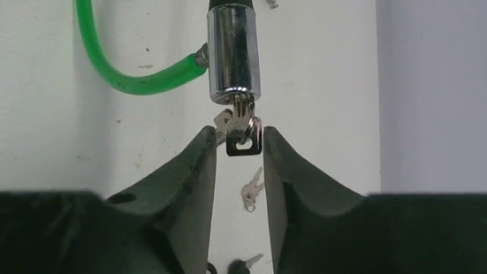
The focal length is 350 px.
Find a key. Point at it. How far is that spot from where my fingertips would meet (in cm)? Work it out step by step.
Where the fingertips would meet: pixel (240, 135), depth ≈ 14.9 cm
Key: pixel (251, 189), depth ≈ 39.1 cm
Forward = object depth − fingertip depth = 39.1 − 14.9 = 24.2 cm
Right of the fingertips ≈ 1.0 cm
Down from the fingertips ≈ 9.1 cm
Total distance = √(forward² + right² + down²) = √(24.2² + 1.0² + 9.1²) = 25.9 cm
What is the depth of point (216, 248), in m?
0.351
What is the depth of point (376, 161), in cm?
60.3
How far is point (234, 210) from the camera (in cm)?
37.3
